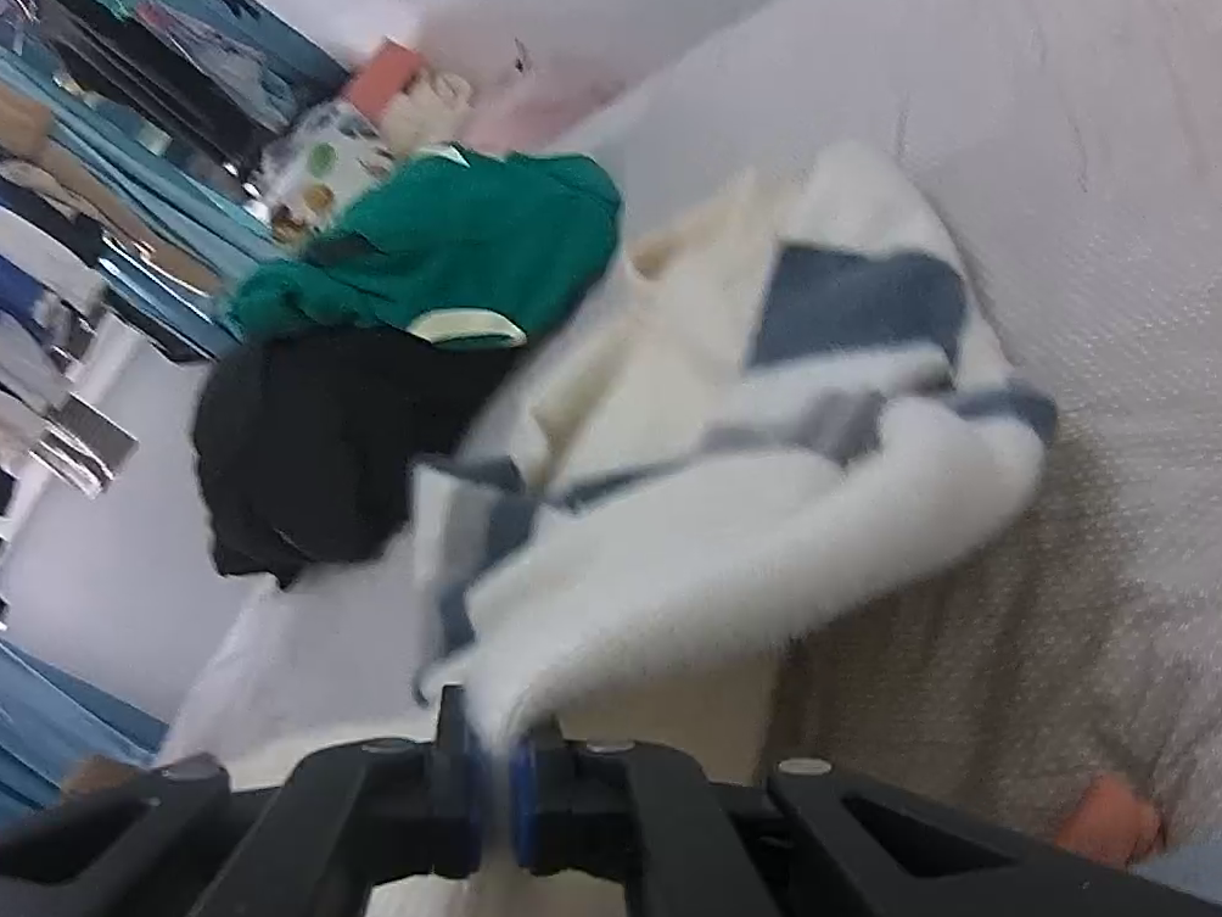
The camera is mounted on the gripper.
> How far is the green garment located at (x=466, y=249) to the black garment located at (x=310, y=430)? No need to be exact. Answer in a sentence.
They're about 24 centimeters apart.
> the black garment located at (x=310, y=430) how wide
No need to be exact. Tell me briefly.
Approximately 22 centimeters.
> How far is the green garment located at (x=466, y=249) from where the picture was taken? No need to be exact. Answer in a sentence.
It's 87 centimeters away.
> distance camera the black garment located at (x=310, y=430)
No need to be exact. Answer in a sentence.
That's 88 centimeters.
